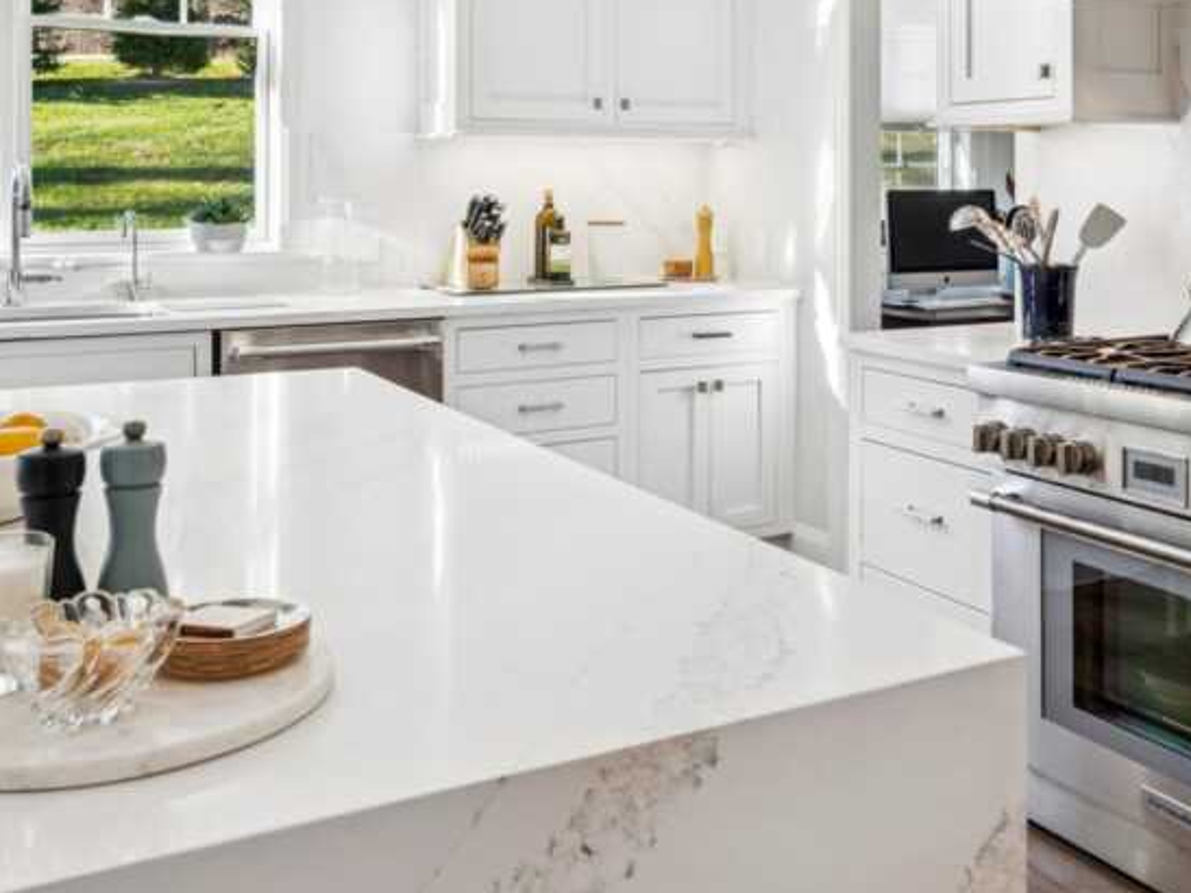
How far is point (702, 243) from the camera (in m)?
4.52
